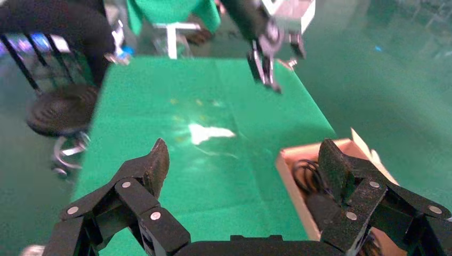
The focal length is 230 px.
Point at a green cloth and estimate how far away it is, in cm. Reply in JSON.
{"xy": [173, 15], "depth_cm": 152.1}
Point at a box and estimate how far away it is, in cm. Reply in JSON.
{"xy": [353, 146], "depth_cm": 50.5}
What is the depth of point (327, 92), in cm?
201.1
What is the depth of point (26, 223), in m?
1.026
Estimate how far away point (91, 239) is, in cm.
8.7
